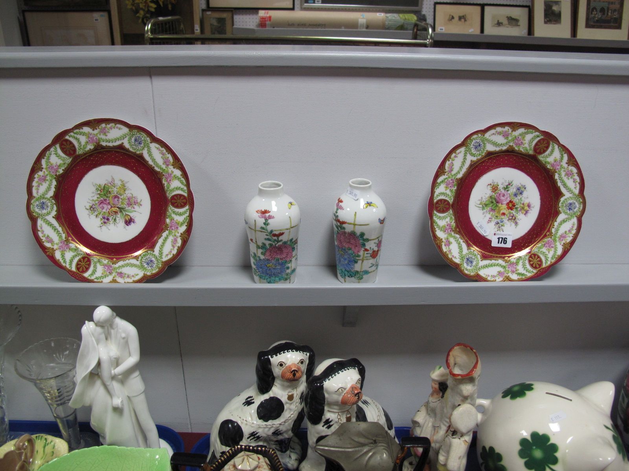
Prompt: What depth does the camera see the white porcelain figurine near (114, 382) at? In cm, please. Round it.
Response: That's 91 centimeters.

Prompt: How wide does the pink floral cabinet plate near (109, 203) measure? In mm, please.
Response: Around 245 millimeters across.

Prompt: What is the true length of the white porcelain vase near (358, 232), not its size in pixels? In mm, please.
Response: My estimate is 155 millimeters.

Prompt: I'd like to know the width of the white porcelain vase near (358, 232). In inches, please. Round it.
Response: Roughly 3 inches.

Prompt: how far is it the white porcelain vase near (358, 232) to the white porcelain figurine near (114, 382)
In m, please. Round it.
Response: Straight line: 0.43 meters.

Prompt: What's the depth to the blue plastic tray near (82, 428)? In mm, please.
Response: Looks like 1068 millimeters.

